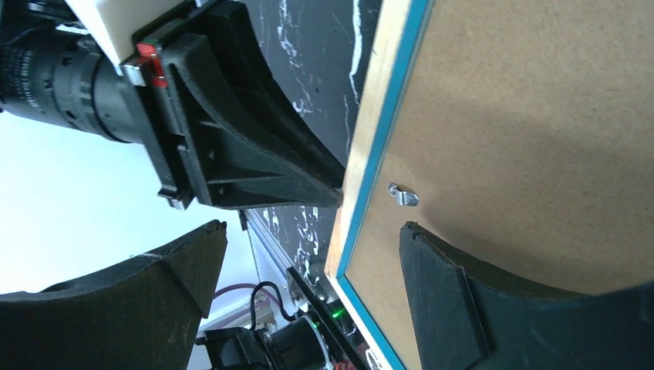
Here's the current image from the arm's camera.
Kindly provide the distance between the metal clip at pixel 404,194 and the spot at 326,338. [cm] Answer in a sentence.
Measured point to point, the metal clip at pixel 404,194 and the spot at 326,338 are 27.8 cm apart.
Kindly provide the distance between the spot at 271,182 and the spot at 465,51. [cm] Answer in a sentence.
Measured point to point, the spot at 271,182 and the spot at 465,51 are 12.5 cm apart.
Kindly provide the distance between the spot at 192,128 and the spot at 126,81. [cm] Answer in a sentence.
Measured point to point, the spot at 192,128 and the spot at 126,81 are 3.3 cm apart.
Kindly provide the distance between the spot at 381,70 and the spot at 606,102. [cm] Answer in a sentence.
Measured point to point, the spot at 381,70 and the spot at 606,102 are 7.7 cm apart.
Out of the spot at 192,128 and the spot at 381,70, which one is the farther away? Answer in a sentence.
Seen from the camera, of the spot at 192,128 and the spot at 381,70 the further one is the spot at 192,128.
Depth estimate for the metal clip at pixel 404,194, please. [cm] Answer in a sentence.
From where the picture was taken, the metal clip at pixel 404,194 is about 16.4 cm away.
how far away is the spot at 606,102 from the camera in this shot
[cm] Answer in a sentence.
In this image, the depth of the spot at 606,102 is roughly 8.3 cm.
